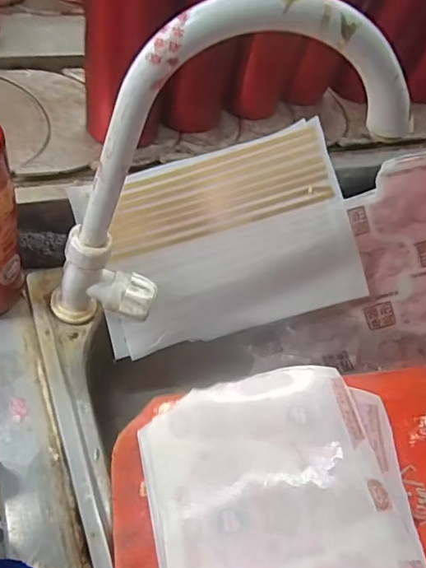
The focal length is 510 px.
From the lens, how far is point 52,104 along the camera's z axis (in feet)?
1.915

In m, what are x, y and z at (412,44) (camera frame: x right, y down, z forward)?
(0.244, -0.292, 0.652)

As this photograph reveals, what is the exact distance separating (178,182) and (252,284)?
0.126 meters

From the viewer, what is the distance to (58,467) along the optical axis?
1.244 ft

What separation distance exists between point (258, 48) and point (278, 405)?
0.395 m

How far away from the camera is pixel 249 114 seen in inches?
25.16

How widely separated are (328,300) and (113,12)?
13.33 inches

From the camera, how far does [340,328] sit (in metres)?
0.556

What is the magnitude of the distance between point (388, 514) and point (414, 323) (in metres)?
0.224

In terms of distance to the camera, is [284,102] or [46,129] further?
[284,102]

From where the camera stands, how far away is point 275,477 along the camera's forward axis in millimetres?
389

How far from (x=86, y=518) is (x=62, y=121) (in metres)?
0.419

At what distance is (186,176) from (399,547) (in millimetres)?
369

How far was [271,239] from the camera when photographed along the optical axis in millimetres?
513

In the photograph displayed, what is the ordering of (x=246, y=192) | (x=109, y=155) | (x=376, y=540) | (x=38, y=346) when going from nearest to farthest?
1. (x=109, y=155)
2. (x=376, y=540)
3. (x=38, y=346)
4. (x=246, y=192)

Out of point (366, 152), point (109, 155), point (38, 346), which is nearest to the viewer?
point (109, 155)

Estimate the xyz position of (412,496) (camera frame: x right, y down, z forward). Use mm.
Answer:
(160, 171, 404)

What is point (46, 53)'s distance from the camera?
2.022 ft

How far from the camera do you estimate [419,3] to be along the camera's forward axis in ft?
2.005

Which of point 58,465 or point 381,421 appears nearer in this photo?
point 58,465

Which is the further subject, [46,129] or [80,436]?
[46,129]

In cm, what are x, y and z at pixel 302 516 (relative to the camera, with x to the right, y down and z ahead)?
(6.7, 17.5, 37.3)

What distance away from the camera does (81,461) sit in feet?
1.254
